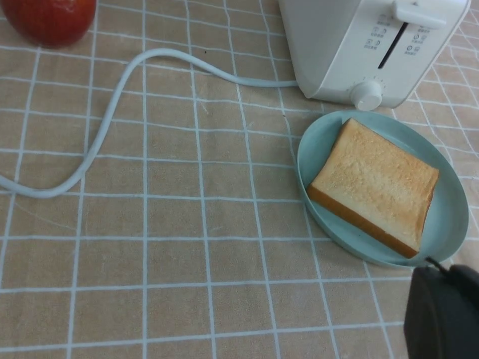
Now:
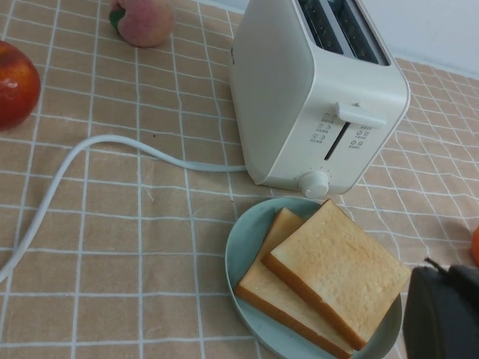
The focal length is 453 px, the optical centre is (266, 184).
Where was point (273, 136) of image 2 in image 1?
[326, 44]
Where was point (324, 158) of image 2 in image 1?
[378, 67]
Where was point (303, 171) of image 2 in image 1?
[355, 81]
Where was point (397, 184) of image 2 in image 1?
[452, 99]
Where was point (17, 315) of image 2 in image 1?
[94, 211]
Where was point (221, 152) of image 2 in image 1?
[271, 68]
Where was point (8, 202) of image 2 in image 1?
[75, 112]
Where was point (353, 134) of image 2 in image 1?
[409, 38]
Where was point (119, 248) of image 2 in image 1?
[180, 157]
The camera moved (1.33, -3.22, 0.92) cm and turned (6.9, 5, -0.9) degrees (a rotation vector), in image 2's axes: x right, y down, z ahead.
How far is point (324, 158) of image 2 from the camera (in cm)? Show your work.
Same point in image 1: (378, 67)
Lens distortion: small
Without the rotation = (378, 67) rotated by (-6.9, -5, 0.9) degrees = (336, 127)
Shift in y = 127 − 158 = -31 px
Pixels from centre = 127 − 184 = -57 px
Depth = (focal length × move down − pixels from centre × move ahead) / shift = (453 × (-3.22) − (-57) × 0.92) / (-31) = (-1458.66 − (-52.44)) / (-31) = -1406.22 / (-31) = 45.4 cm
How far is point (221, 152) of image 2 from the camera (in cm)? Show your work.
Same point in image 1: (271, 68)
Lens distortion: small
Without the rotation = (271, 68) rotated by (-6.9, -5, 0.9) degrees = (233, 124)
Shift in y = 124 − 152 = -28 px
Pixels from centre = 124 − 184 = -60 px
Depth = (focal length × move down − pixels from centre × move ahead) / shift = (453 × (-3.22) − (-60) × 0.92) / (-28) = (-1458.66 − (-55.2)) / (-28) = -1403.46 / (-28) = 50.1 cm
